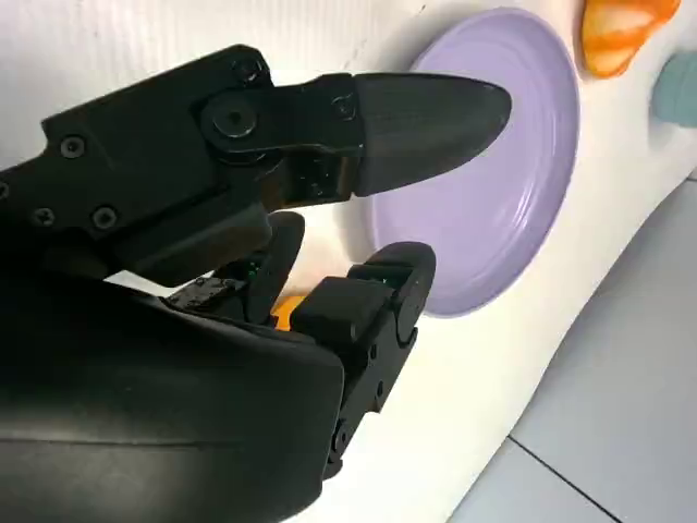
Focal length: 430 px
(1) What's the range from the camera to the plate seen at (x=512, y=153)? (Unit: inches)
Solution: 13.5 in
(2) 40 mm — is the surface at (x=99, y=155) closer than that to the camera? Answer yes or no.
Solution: no
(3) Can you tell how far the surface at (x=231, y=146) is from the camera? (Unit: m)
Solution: 0.067 m
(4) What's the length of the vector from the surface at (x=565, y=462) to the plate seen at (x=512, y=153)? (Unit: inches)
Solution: 15.7 in
